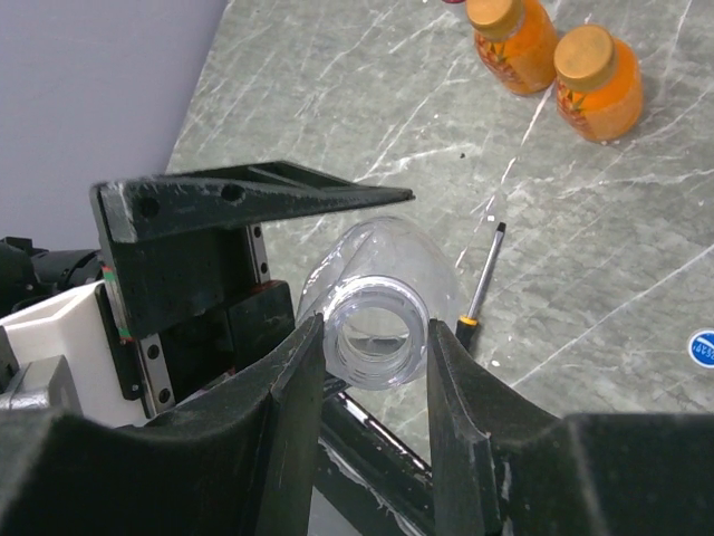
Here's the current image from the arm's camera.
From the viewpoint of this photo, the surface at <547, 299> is 0.438 meters away.
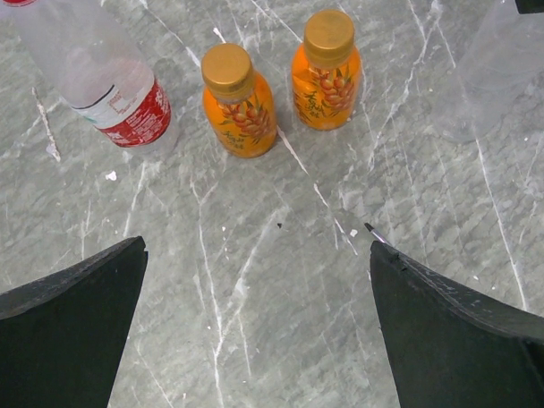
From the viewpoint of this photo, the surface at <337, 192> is 0.388 meters away.
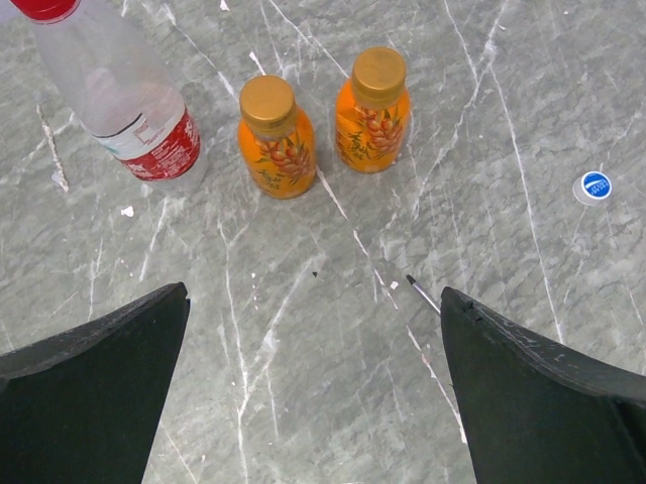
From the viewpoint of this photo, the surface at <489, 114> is 0.443 meters away.
